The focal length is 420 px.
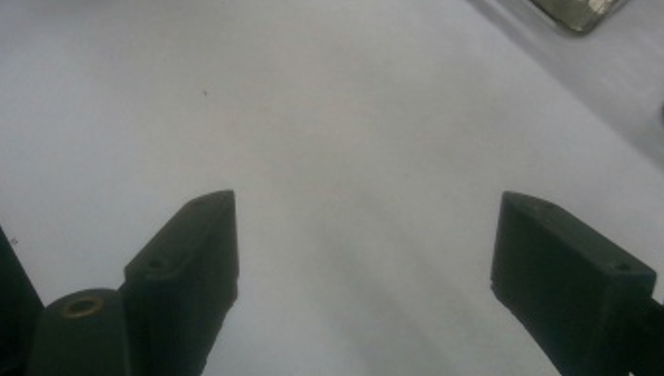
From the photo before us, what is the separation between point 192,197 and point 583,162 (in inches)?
6.92

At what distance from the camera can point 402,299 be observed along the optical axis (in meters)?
0.171

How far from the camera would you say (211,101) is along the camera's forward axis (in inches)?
7.87

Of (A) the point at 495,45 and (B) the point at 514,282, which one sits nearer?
(B) the point at 514,282

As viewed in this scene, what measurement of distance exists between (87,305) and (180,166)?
5.18 inches

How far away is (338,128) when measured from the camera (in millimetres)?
195

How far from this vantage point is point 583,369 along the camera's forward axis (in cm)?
7.1

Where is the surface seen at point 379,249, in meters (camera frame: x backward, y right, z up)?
(-0.177, 0.020, -0.026)

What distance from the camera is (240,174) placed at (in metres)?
0.188

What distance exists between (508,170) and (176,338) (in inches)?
6.40

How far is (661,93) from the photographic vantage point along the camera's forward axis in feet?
0.654

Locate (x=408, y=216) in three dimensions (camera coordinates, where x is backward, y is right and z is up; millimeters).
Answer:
(-182, 33, -13)

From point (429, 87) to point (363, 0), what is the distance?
0.060 meters

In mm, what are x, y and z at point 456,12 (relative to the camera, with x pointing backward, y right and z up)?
(-215, 64, 90)

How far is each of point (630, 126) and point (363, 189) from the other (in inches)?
5.03

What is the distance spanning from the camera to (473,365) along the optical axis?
0.535ft

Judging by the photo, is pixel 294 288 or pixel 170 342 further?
pixel 294 288

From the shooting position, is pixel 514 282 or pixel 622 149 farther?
pixel 622 149

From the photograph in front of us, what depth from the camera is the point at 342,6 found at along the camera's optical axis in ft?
0.711

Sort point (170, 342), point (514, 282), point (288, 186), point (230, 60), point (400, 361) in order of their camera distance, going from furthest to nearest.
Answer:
point (230, 60) > point (288, 186) > point (400, 361) > point (514, 282) > point (170, 342)

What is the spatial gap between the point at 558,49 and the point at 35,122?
256 mm

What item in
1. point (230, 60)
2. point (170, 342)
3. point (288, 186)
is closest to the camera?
point (170, 342)

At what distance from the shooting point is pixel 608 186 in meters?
0.185
